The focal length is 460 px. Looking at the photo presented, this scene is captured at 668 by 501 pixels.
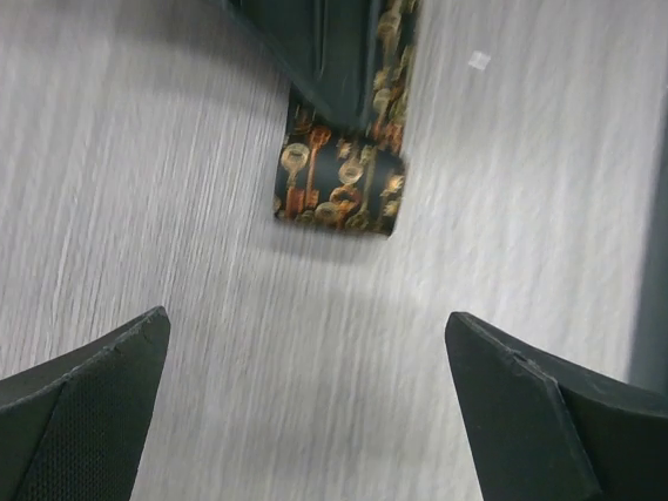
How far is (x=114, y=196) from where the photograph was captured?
22.6cm

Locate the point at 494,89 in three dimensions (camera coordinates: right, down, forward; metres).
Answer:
(0.081, -0.081, 0.237)

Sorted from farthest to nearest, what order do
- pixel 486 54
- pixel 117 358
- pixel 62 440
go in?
pixel 486 54
pixel 117 358
pixel 62 440

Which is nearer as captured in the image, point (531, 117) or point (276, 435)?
point (276, 435)

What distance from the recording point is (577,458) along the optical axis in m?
0.079

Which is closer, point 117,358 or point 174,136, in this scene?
point 117,358

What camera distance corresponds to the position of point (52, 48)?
0.769 feet

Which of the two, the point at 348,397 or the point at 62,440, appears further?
the point at 348,397

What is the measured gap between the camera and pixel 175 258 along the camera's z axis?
0.224m

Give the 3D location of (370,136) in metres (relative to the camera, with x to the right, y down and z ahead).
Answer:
(0.016, -0.050, 0.206)

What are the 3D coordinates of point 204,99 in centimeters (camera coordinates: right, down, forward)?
(-6.5, -7.6, 23.3)

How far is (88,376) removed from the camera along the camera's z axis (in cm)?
9.3

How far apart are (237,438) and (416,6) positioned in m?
0.225

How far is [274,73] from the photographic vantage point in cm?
23.5

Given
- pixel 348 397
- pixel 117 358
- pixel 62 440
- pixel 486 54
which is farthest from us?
pixel 486 54

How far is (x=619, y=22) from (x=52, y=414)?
29.5 centimetres

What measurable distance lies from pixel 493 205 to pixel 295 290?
0.106m

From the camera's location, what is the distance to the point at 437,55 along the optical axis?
23.8cm

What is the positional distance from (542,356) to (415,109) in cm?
16.1

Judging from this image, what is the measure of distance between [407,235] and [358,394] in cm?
8.1

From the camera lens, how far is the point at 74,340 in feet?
0.715

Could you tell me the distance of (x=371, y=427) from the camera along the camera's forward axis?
21.7cm

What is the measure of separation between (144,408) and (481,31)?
0.233 metres
